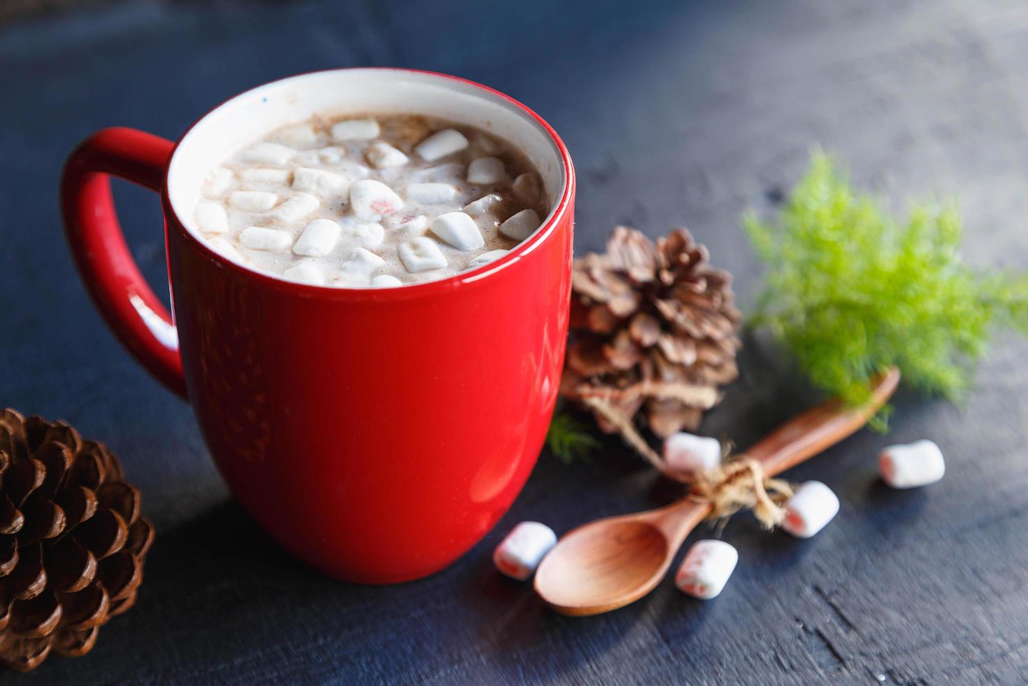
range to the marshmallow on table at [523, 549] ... 37.0 cm
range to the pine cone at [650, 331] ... 39.8 cm
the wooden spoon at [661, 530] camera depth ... 38.0 cm
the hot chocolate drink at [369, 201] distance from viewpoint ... 34.5 cm
